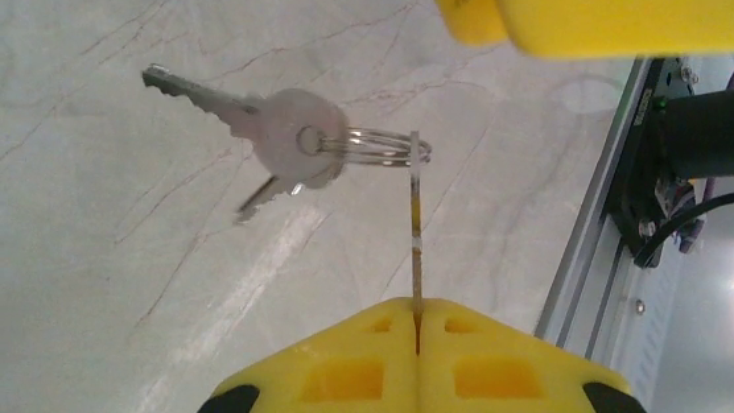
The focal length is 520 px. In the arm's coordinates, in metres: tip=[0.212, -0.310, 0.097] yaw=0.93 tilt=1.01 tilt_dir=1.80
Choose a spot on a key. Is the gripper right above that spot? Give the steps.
Key: at (288, 124)
Spot straight below the gripper: (216, 306)
Error right in the image ≈ 0.018 m
Error up in the image ≈ 0.057 m
Image right, in the arm's axes = (cos(yaw), sin(yaw)) = (cos(0.93), sin(0.93)) = (0.598, 0.802)
Image up, in the arm's axes = (-sin(yaw), cos(yaw)) = (-0.802, 0.598)
Move = error right · image right + error up · image up = 0.018 · (0.598, 0.802) + 0.057 · (-0.802, 0.598) = (-0.035, 0.049) m
Target = tip + move = (0.212, -0.310) + (-0.035, 0.049) = (0.177, -0.261) m
Distance to move = √((-0.035)² + 0.049²) = 0.060 m
Lined up (within 0.02 m)? 0.060 ≥ 0.02, so no
